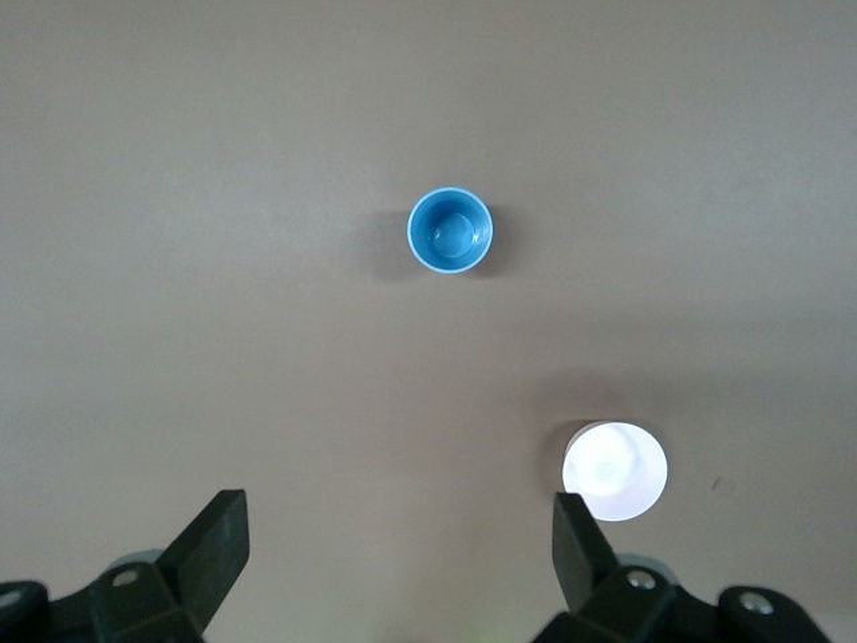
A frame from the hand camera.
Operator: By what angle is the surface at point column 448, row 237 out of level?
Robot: 3°
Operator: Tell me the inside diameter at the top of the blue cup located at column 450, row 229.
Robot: 0.076 m
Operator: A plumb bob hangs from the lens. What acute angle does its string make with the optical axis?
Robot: 7°
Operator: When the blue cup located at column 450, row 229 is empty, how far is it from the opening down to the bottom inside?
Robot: 0.079 m
